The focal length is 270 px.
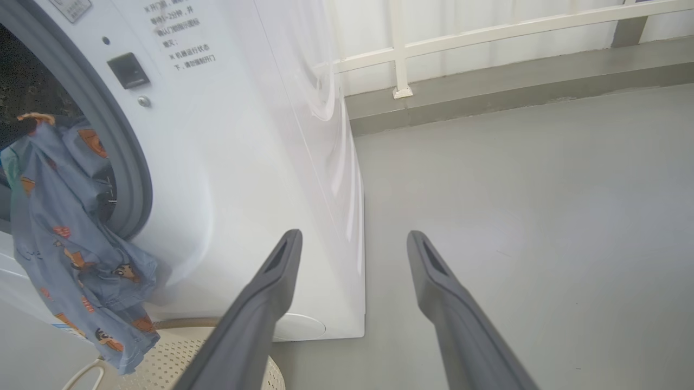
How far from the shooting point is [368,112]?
1008 millimetres

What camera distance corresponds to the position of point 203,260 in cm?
30.4

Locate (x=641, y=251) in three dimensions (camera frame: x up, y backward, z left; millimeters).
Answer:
(-62, -456, -535)

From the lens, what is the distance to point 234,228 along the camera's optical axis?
0.875ft

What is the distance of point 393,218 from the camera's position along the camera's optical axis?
0.675 metres

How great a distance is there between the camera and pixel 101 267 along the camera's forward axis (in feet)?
0.926

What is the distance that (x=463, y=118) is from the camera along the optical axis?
3.135 ft

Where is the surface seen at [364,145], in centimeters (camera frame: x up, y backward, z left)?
(26.7, -98.3, -6.4)

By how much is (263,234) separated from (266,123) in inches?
4.76

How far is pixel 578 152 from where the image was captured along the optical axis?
68.3 cm

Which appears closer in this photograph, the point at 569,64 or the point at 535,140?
the point at 535,140

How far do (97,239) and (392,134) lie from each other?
2.966ft

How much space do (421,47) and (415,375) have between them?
1.029 metres

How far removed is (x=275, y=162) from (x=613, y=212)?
68.6 centimetres

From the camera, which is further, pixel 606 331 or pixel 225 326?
pixel 606 331

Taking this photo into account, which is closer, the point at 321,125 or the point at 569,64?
the point at 321,125

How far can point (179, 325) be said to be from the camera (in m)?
0.409
